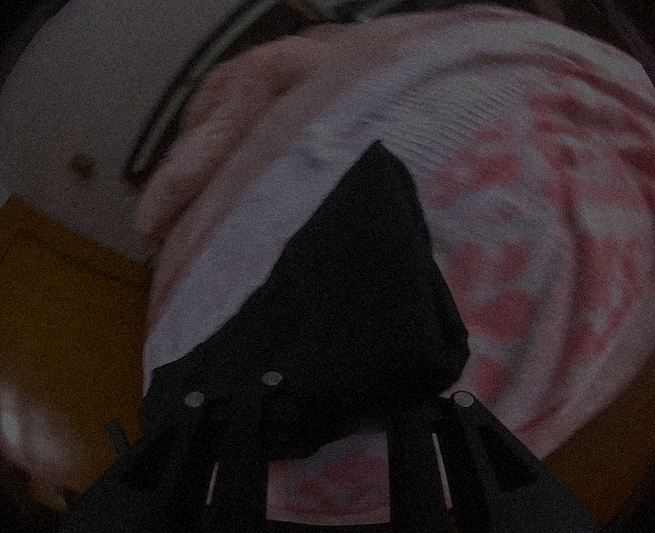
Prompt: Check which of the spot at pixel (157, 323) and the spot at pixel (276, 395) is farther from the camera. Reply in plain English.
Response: In this photo, of the spot at pixel (157, 323) and the spot at pixel (276, 395), the more distant one is the spot at pixel (157, 323).

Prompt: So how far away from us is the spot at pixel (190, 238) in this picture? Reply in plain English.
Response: From the lens, the spot at pixel (190, 238) is about 77.9 cm away.

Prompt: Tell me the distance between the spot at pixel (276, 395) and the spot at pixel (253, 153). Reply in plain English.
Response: From the spot at pixel (276, 395) to the spot at pixel (253, 153) it is 70.9 cm.

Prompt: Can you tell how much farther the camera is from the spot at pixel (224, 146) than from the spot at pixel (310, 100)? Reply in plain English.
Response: Relative to the spot at pixel (310, 100), the spot at pixel (224, 146) is further back by 28.6 cm.

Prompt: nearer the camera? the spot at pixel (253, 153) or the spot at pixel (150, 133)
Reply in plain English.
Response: Of the spot at pixel (253, 153) and the spot at pixel (150, 133), the one in front from the camera's view is the spot at pixel (253, 153).

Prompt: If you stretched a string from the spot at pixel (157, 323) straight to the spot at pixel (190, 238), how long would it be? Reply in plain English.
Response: The actual distance between the spot at pixel (157, 323) and the spot at pixel (190, 238) is close to 34.3 cm.

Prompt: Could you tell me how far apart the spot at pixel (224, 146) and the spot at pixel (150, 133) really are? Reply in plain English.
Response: The distance separating the spot at pixel (224, 146) and the spot at pixel (150, 133) is roughly 129.7 cm.

